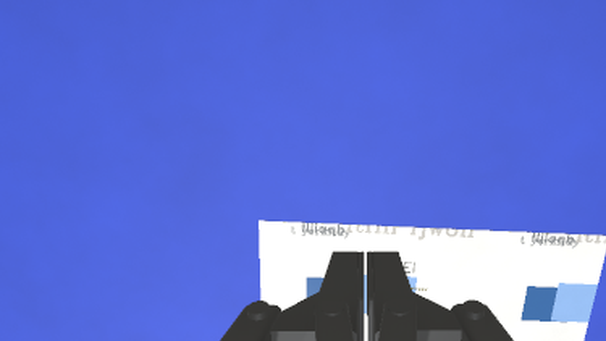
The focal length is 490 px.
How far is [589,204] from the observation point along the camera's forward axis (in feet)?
0.875

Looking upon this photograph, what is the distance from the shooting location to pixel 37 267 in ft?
1.061

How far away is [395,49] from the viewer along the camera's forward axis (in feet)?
0.818

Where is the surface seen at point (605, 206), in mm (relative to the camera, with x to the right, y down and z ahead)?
(177, 21, 266)

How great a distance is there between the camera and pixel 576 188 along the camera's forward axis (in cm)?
26.4

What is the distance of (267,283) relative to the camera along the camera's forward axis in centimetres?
31.0

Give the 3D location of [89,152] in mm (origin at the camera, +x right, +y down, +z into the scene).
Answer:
(-118, -10, 291)

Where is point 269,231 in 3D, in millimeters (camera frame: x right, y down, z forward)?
(-19, 37, 296)

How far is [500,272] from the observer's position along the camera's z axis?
0.289m

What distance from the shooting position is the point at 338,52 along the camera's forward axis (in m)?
0.254

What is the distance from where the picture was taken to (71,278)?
324 mm

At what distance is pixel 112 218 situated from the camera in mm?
305
